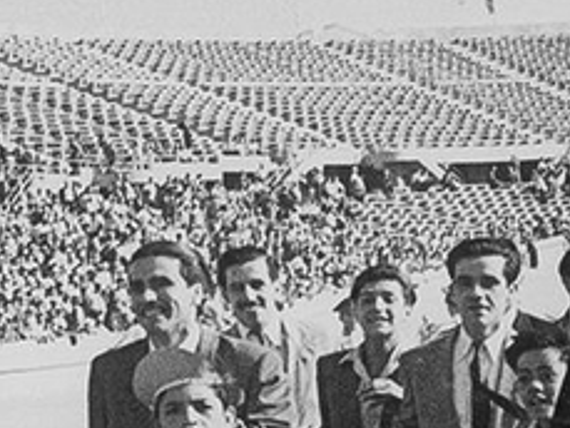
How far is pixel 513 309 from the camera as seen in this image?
4.14 metres

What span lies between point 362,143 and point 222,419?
49.6 ft

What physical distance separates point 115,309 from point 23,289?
0.79m

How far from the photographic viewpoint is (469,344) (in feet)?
13.1

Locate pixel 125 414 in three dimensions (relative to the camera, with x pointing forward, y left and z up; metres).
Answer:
(3.95, 0.39, -0.49)

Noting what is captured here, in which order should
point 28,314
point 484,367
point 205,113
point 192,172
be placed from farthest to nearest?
1. point 205,113
2. point 192,172
3. point 28,314
4. point 484,367

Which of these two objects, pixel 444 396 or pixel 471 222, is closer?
pixel 444 396

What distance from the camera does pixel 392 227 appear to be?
1446 cm

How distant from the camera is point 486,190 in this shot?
1485cm

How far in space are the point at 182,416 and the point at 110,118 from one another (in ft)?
51.1

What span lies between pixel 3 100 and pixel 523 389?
16.1 metres

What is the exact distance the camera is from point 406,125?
19098 mm

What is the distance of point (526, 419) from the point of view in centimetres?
383

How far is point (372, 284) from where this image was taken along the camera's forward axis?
4.54 metres

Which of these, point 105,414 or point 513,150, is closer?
point 105,414

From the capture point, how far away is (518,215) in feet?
45.0

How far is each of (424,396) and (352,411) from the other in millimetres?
531

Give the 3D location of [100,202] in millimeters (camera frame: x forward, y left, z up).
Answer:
(15288, 1731, 104)

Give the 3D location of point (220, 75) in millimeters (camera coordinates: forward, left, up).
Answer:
(21430, 850, 1813)

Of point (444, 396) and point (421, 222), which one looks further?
point (421, 222)

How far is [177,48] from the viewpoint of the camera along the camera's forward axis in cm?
2275

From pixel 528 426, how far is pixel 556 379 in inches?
5.1

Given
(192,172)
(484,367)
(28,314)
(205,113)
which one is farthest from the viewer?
(205,113)
